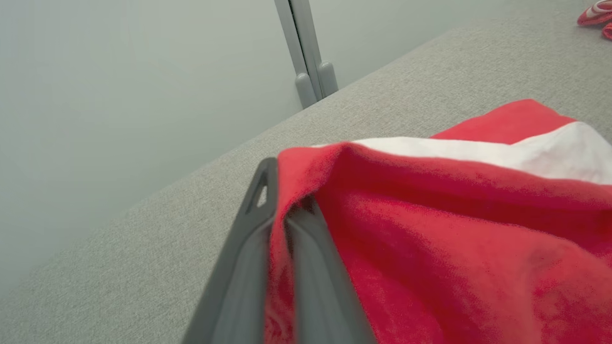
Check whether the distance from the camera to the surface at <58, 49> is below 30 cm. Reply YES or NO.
NO
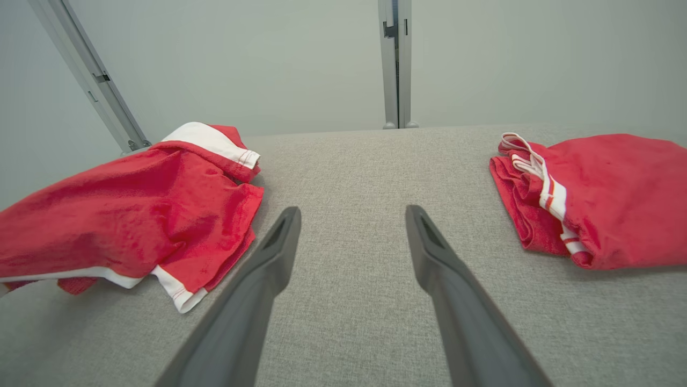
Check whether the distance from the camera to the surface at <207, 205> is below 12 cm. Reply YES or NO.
NO
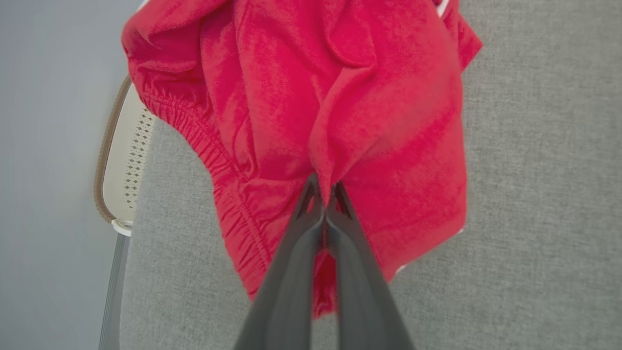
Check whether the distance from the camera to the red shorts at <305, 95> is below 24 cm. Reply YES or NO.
YES
